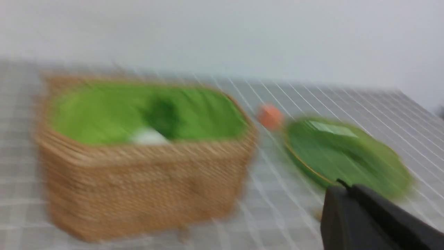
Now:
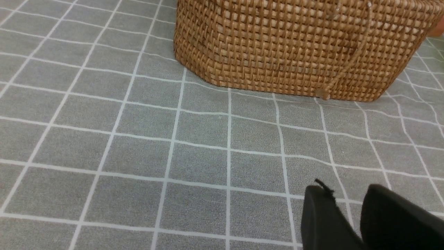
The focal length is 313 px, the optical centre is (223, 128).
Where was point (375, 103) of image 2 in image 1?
[229, 215]
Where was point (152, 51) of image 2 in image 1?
[28, 221]
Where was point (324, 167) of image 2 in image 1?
out of view
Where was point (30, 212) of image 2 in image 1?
out of view
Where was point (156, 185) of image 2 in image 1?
out of view
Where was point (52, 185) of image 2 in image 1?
out of view
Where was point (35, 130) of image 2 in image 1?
out of view
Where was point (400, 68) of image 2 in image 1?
[237, 190]
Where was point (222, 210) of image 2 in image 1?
out of view
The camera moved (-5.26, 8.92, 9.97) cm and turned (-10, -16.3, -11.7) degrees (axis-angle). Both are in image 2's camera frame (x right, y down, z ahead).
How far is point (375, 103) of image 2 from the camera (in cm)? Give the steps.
In image 1: (229, 215)
Lens distortion: small
Corrected for the turn = (229, 215) rotated by (10, 16.3, 11.7) degrees = (306, 169)
Disparity in x = 306 - 375 = -69 px
Pixels from centre = 306 - 223 = 83 px
Depth = (focal length × move right - pixels from centre × move ahead) / disparity = (313 × (-5.26) - 83 × 9.97) / (-69) = (-1646.38 - 827.51) / (-69) = -2473.89 / (-69) = 35.9 cm
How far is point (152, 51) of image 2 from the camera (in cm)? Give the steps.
In image 1: (28, 221)
Lens distortion: small
Corrected for the turn = (28, 221) rotated by (10, 16.3, 11.7) degrees = (131, 130)
Disparity in y = 130 - 51 = 79 px
Pixels from centre = 130 - 128 = 2 px
Depth = (focal length × move down - pixels from centre × move ahead) / disparity = (313 × 8.92 - 2 × 9.97) / 79 = (2791.96 - 19.94) / 79 = 2772.02 / 79 = 35.1 cm
